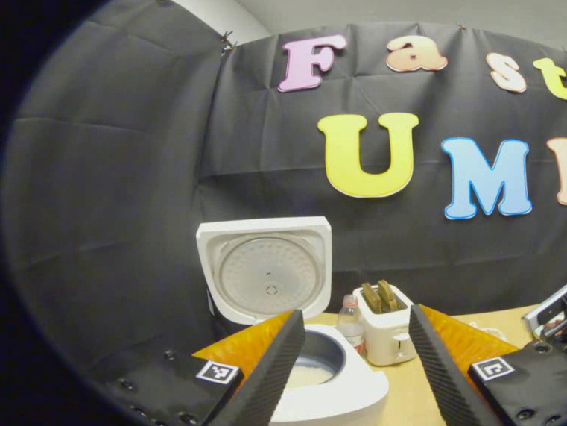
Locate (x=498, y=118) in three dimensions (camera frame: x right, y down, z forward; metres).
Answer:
(0.799, -0.433, 0.569)

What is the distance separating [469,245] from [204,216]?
3.578 ft

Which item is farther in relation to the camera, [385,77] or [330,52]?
[330,52]

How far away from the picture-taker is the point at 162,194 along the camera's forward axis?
850mm

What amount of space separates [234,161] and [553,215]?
4.538 feet

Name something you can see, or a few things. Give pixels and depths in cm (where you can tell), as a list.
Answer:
- bottle (349, 320): 51.4 cm
- toaster (386, 335): 45.6 cm
- table (398, 417)
- cooker (331, 398)

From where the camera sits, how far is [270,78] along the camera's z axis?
937 mm

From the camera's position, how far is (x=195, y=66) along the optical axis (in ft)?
2.967

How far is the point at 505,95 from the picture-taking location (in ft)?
1.756

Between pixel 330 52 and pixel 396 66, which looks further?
pixel 330 52

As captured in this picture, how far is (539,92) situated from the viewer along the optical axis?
0.439m

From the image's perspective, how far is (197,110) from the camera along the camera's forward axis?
969mm

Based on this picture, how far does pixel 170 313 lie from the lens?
795mm

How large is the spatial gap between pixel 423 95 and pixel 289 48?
69.4 centimetres

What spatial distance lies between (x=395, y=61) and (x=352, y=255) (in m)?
0.927

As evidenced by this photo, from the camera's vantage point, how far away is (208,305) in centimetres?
97.1

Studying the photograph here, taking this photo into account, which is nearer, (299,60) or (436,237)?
(436,237)

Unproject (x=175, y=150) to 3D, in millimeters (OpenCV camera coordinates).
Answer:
(-469, -278, 896)
